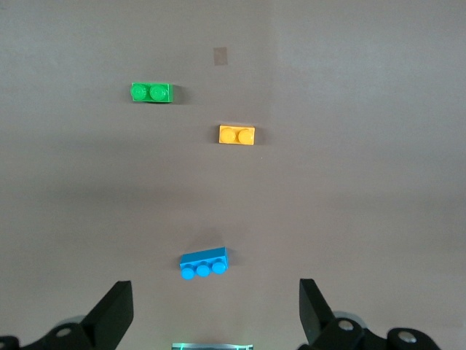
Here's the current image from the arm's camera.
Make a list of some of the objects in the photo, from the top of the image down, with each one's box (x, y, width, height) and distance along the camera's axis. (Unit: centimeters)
1. green toy brick: [130, 82, 43, 21]; 47.0 cm
2. yellow toy brick: [219, 125, 36, 20]; 50.3 cm
3. blue toy brick: [180, 247, 49, 33]; 56.6 cm

